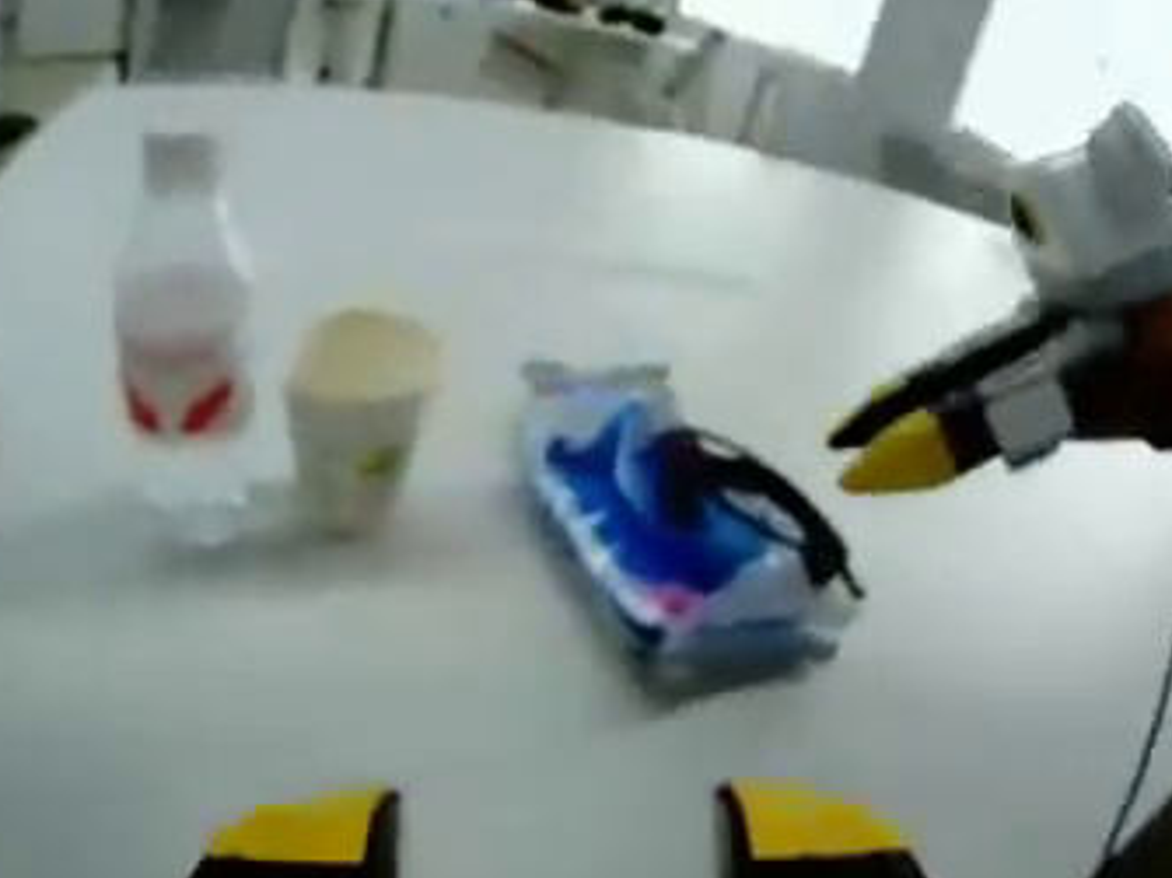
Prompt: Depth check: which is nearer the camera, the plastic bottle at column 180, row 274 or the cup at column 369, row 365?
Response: The plastic bottle.

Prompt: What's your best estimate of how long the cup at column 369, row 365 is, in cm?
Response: Approximately 9.8cm.

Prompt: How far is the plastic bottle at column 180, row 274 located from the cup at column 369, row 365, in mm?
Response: Approximately 100mm.

